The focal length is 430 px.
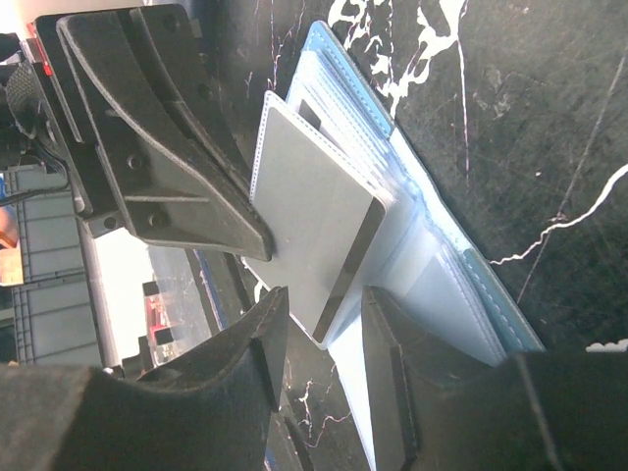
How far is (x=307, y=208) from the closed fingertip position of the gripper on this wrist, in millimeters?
29

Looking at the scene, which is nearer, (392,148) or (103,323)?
(392,148)

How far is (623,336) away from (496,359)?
0.107 feet

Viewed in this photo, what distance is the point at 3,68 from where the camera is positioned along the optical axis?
231 mm

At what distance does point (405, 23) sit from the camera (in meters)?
0.12

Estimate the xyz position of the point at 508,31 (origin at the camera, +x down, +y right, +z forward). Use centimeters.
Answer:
(-4.4, 4.2, 9.0)

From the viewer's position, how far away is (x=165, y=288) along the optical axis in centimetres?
76.2

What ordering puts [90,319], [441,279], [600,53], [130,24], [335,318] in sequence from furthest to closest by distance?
[90,319], [130,24], [335,318], [441,279], [600,53]

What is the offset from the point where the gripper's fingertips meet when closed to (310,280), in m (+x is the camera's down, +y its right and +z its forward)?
(-0.002, 0.001, 0.017)

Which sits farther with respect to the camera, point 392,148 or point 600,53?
point 392,148

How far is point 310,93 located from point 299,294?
0.08 metres

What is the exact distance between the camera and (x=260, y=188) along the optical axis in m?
0.17

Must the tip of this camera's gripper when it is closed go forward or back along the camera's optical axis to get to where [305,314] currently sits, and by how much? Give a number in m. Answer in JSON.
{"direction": "forward", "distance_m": 0.029}

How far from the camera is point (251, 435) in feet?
0.24

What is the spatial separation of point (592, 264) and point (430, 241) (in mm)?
45

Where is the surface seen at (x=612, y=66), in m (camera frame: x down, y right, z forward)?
(-0.030, 0.053, 0.073)

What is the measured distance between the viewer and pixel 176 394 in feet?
0.14

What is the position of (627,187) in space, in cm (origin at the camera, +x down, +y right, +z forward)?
(-0.9, 5.7, 7.4)

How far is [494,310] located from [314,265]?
0.234 feet

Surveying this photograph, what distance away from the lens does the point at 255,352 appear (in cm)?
8.9

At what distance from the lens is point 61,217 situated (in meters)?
2.55

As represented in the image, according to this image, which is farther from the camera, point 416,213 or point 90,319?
point 90,319

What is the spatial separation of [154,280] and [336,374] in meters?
0.78

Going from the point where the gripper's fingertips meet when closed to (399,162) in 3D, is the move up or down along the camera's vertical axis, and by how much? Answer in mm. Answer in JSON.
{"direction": "up", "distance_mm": 41}

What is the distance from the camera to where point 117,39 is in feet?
0.59

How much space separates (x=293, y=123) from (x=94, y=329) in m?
2.42

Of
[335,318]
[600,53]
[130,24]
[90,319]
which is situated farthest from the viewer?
[90,319]
